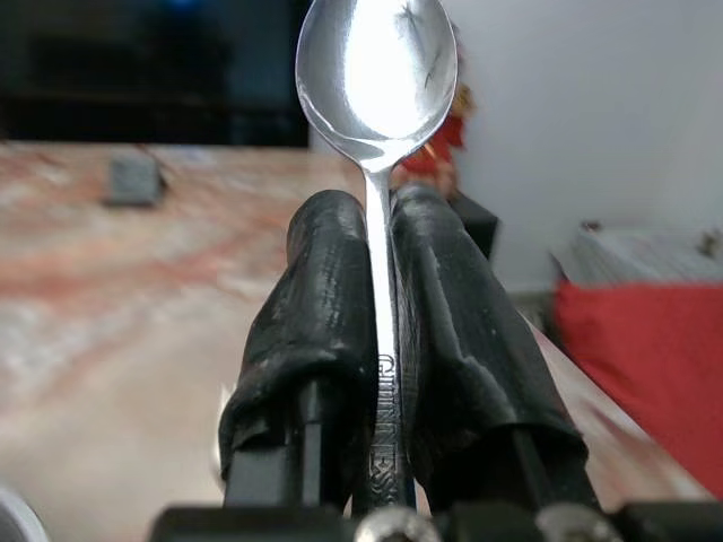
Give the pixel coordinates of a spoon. 377,73
